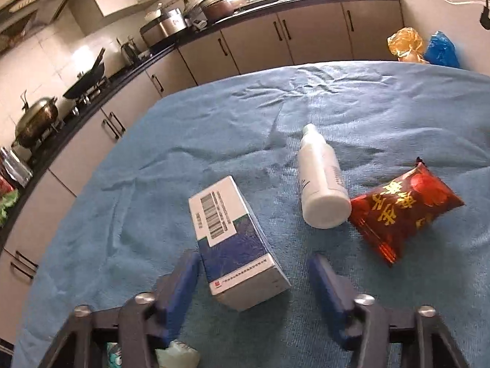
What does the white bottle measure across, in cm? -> Around 2.8 cm across.
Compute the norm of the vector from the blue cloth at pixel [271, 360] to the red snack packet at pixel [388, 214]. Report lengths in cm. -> Close to 10.5 cm.
